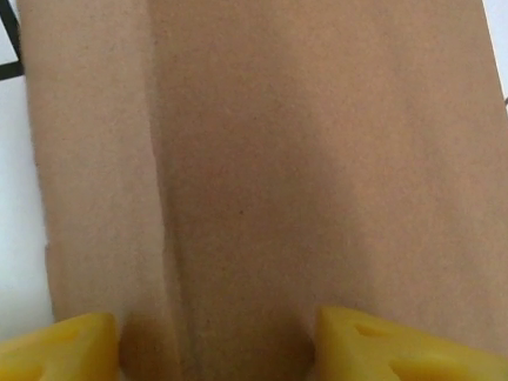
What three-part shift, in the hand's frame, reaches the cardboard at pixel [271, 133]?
You'd move 0.013 m right, 0.031 m up and 0.029 m forward.

